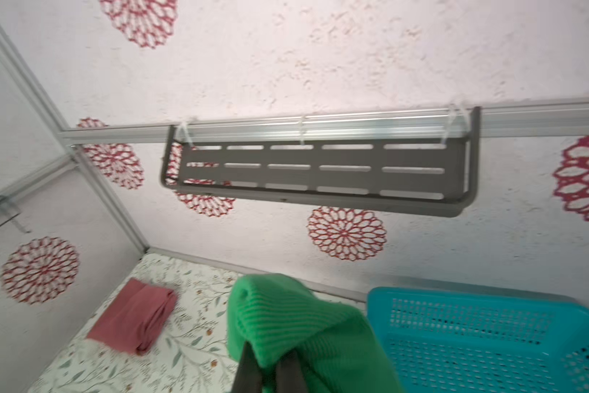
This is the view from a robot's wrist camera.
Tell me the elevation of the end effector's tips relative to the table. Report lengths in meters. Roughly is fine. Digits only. 0.47
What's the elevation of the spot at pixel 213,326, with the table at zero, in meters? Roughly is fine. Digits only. 0.00
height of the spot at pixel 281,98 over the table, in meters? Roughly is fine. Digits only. 0.45
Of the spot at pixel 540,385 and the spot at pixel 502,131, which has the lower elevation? spot at pixel 540,385
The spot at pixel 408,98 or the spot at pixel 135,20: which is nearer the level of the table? spot at pixel 408,98
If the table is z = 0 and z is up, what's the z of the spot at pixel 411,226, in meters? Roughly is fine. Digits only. 0.21
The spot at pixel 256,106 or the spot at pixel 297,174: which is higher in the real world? spot at pixel 256,106
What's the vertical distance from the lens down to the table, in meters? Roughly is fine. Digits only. 0.57
